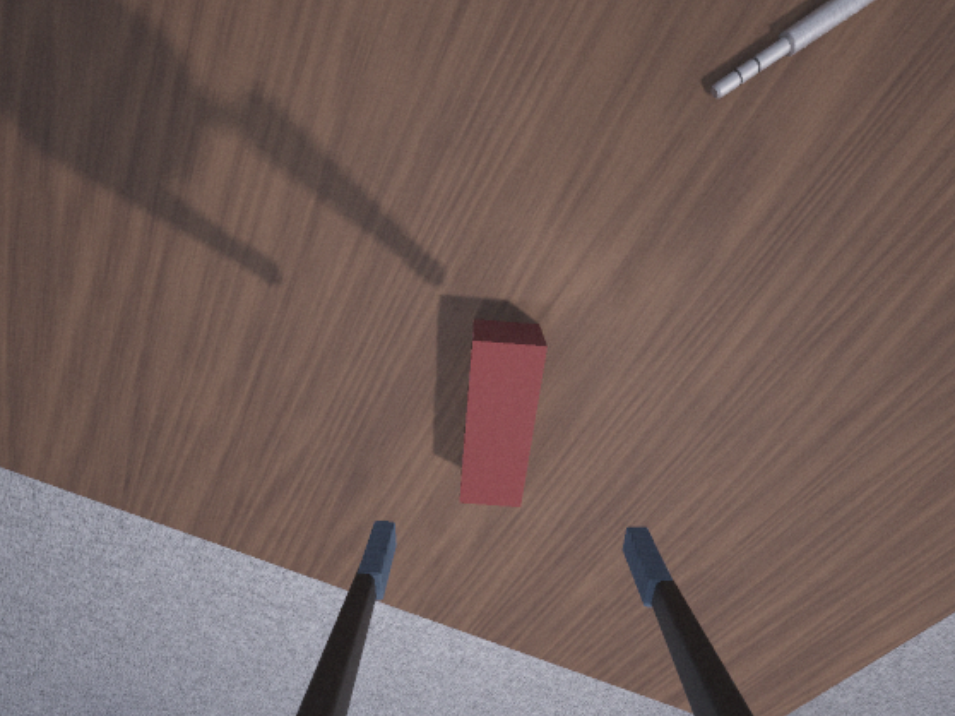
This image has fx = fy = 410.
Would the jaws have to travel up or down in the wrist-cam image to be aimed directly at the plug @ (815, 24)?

up

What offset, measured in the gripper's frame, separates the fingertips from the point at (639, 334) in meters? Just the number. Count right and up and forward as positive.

(+0.077, +0.029, +0.115)

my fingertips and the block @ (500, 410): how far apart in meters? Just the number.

0.087

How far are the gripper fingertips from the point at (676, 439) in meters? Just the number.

0.168

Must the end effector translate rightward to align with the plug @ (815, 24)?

yes

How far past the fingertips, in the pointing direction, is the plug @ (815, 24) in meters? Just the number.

0.098

